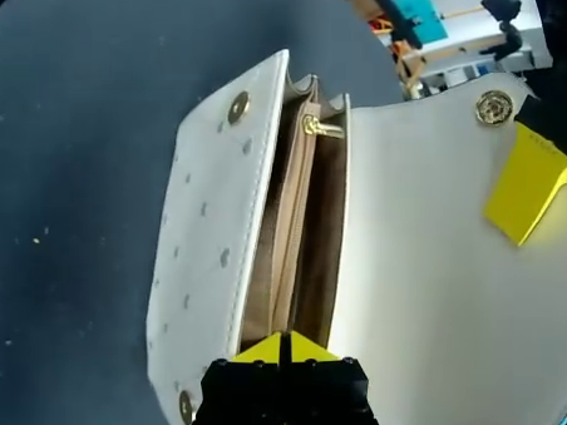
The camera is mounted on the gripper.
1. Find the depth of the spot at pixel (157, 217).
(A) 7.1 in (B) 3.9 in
A
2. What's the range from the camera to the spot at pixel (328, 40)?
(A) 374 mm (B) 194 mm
A
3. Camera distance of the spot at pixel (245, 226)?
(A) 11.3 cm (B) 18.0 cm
A
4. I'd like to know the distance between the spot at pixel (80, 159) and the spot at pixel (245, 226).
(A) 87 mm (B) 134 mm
B
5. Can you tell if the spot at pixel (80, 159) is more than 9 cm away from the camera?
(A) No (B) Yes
B
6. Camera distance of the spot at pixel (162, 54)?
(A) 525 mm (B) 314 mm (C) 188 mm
C
